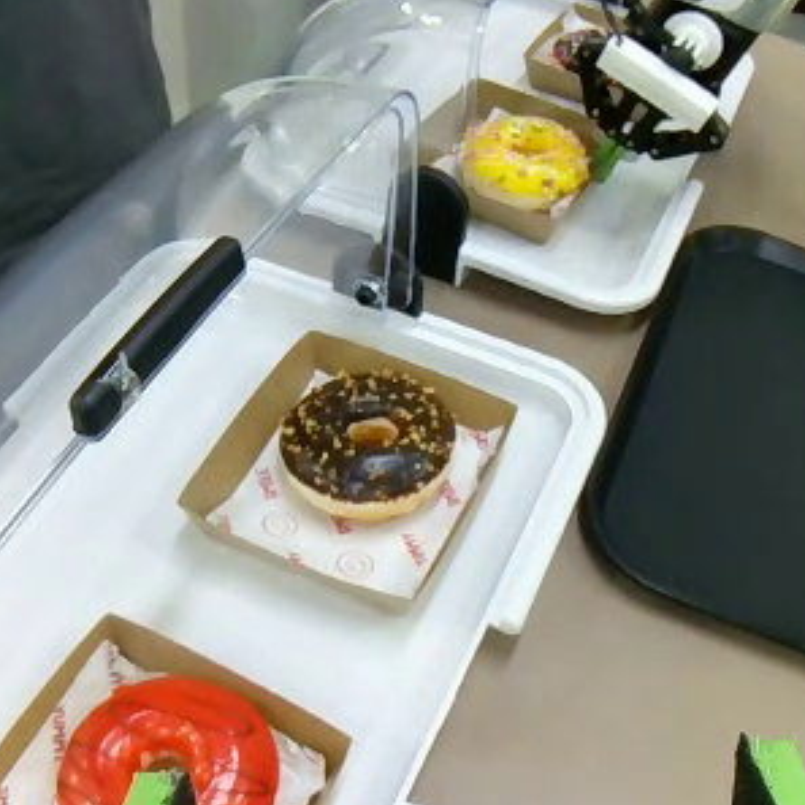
1. With fake shallow focus locked on the nearest part of the scene, which of the red donut located at (x=185, y=725) or the yellow donut located at (x=524, y=158) would look softer?
the yellow donut
2. Would a student be correct in claiming the camera is closer to the red donut located at (x=185, y=725) than to the yellow donut located at (x=524, y=158)?
yes
3. If the red donut located at (x=185, y=725) slid sideways at a constant speed, which way, left or right, would get it out of the photo sooner?
left
4. Which border of the frame, left or right, lies nearest the red donut located at (x=185, y=725)?
left
